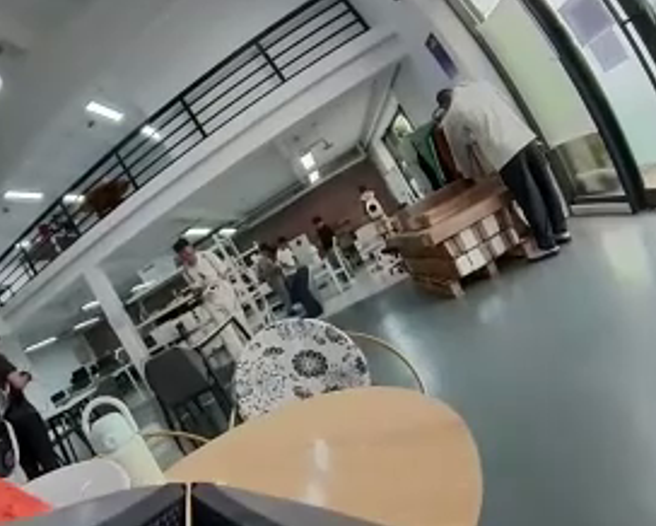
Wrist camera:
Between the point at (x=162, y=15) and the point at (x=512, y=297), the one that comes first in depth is the point at (x=512, y=297).
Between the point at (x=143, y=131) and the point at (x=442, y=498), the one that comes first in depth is the point at (x=442, y=498).
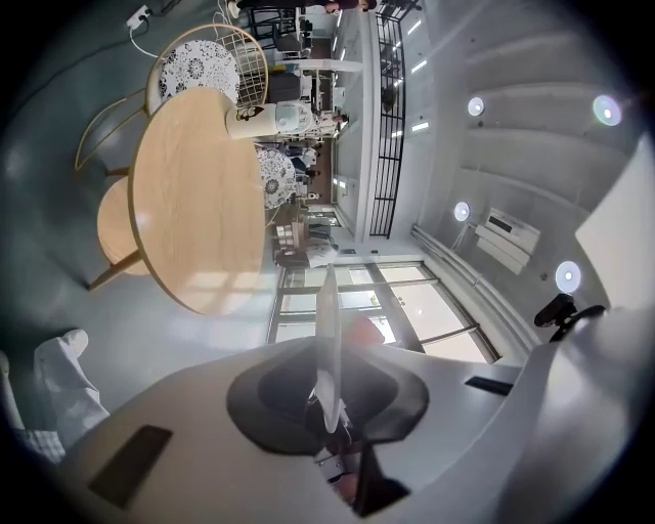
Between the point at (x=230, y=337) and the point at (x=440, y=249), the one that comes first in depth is the point at (x=230, y=337).
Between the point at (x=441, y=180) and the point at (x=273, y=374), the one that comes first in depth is the point at (x=273, y=374).
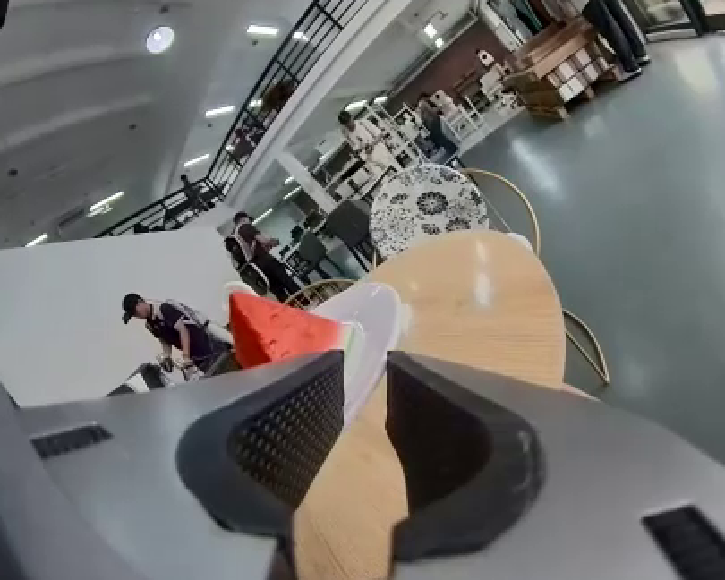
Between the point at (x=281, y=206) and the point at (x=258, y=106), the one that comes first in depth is the point at (x=258, y=106).
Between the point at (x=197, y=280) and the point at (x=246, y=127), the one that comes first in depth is the point at (x=197, y=280).
